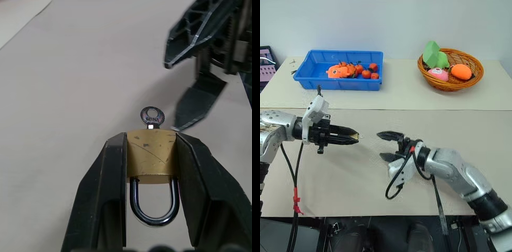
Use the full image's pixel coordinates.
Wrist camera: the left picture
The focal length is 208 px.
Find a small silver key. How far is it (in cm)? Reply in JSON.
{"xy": [152, 117], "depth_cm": 11.3}
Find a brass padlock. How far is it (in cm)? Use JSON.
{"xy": [151, 158], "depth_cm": 8.8}
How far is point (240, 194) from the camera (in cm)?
6.3
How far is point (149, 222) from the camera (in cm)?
8.3
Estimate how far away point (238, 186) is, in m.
0.065
